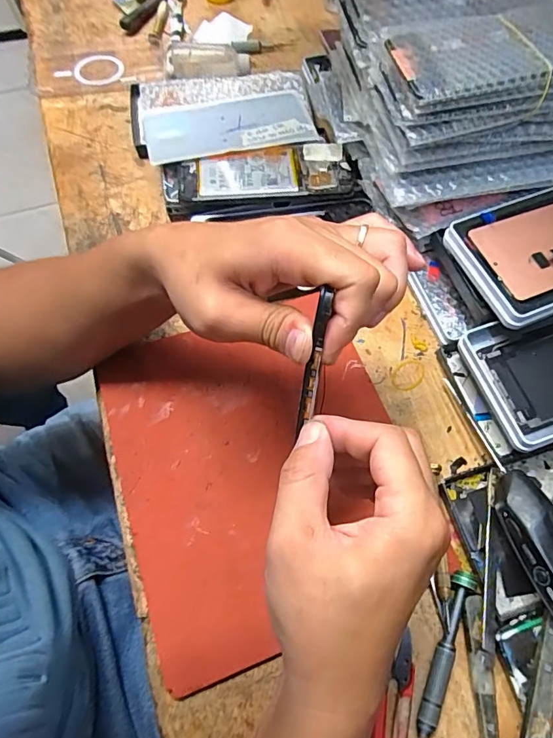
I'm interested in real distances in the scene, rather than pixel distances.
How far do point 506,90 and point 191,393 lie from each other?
32.8cm

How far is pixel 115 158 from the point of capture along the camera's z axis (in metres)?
0.51

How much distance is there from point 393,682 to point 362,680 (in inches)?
5.03

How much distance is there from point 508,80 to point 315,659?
1.276 ft

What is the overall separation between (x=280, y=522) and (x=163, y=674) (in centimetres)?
16.3

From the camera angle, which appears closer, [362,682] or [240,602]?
[362,682]

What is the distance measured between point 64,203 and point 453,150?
363 mm

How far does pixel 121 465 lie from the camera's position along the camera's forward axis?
35.0 cm

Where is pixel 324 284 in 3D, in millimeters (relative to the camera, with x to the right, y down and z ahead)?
(24, -38, 216)

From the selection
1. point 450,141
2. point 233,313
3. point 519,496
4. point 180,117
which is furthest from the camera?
point 180,117

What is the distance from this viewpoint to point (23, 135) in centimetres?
155.8

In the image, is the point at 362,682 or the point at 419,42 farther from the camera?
the point at 419,42

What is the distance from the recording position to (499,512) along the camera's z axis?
0.29 m

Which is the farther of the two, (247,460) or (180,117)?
(180,117)

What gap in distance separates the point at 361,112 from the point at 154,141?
20.7cm

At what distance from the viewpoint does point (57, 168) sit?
0.51 m

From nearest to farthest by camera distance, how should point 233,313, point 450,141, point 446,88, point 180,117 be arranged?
point 233,313 < point 446,88 < point 450,141 < point 180,117

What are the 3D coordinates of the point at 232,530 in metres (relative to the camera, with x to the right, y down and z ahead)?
(-0.029, 0.115, 0.322)

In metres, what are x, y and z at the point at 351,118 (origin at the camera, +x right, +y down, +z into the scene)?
(0.074, -0.232, 0.440)

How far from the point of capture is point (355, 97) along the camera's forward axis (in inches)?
16.97

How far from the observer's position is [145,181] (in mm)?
498

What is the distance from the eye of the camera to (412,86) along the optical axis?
0.33 metres

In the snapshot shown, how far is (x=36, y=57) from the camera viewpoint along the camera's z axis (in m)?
0.59
